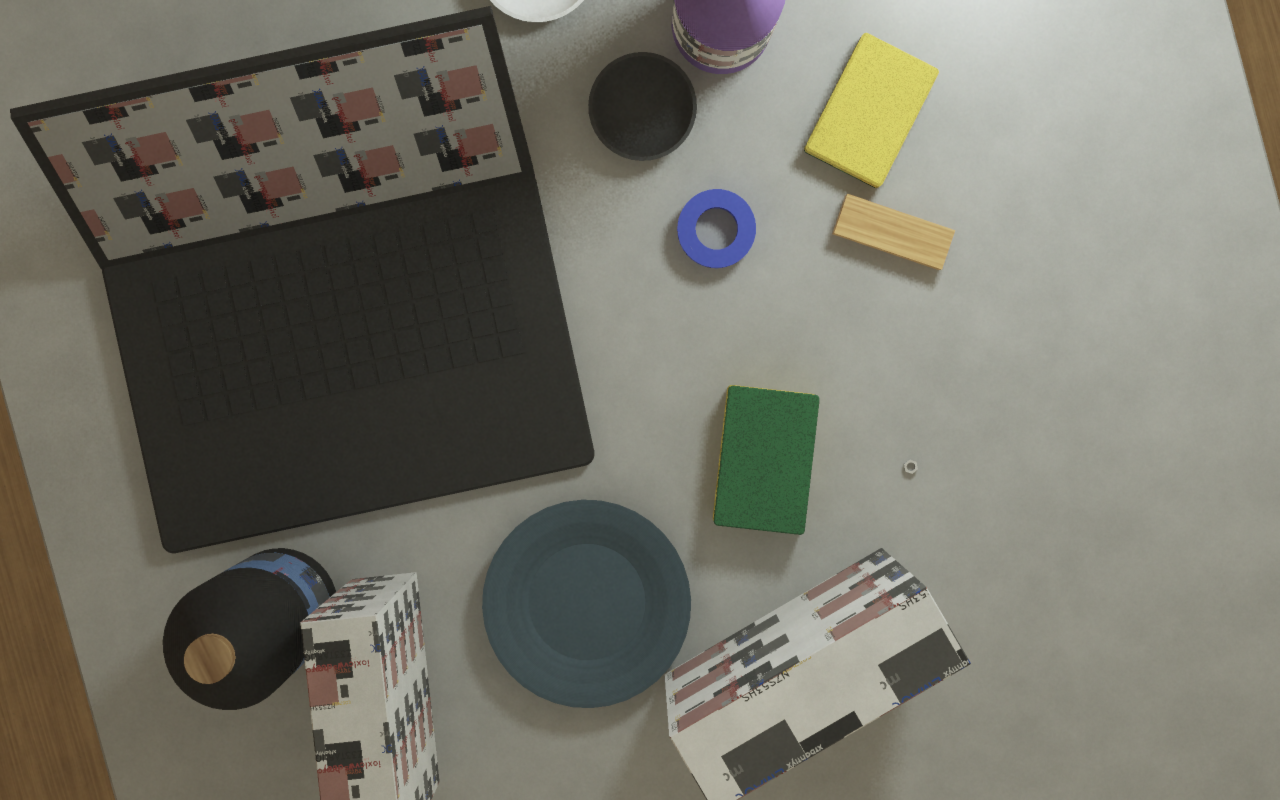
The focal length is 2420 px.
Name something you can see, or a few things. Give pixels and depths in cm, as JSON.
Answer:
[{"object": "bottle", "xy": [244, 628], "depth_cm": 157.1}, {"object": "laptop", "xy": [323, 277], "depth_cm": 182.3}]

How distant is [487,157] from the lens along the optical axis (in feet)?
5.868

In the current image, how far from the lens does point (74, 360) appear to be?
1.838m

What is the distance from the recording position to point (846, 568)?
183.9cm

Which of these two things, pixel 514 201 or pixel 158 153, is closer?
pixel 158 153

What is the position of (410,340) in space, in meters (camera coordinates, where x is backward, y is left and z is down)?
(-1.824, 0.173, -0.045)

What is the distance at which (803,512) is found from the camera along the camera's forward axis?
1.810m

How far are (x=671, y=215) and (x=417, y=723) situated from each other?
0.427 m

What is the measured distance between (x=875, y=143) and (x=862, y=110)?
1.04 inches

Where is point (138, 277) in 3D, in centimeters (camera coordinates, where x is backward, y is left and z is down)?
(-182.4, 37.9, -9.2)

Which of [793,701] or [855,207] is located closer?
[793,701]

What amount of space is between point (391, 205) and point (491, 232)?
78mm

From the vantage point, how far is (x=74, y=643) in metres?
1.844

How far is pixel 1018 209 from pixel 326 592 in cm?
59.6

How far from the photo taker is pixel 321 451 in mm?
1828

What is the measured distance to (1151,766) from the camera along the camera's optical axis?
1.846 meters

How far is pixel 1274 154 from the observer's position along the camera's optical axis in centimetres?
273.3

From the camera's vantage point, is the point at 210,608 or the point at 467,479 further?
the point at 467,479
